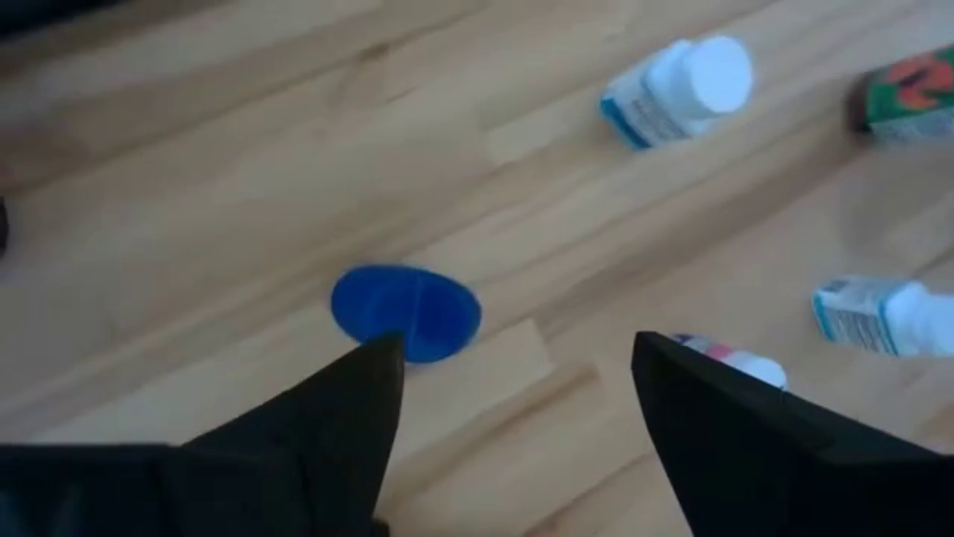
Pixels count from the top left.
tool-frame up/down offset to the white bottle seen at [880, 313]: Down by 8.5 centimeters.
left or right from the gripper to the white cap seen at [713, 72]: Right.
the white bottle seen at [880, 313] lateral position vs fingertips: Right by 26.8 centimeters.
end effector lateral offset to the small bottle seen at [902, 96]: Right by 29.1 centimeters.
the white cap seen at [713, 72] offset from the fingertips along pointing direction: 17.0 centimeters.
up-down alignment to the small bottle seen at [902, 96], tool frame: Up by 5.7 centimeters.
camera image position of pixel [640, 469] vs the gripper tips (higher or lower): Lower.
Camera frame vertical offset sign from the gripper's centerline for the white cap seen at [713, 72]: Up.
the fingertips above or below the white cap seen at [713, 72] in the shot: Below.
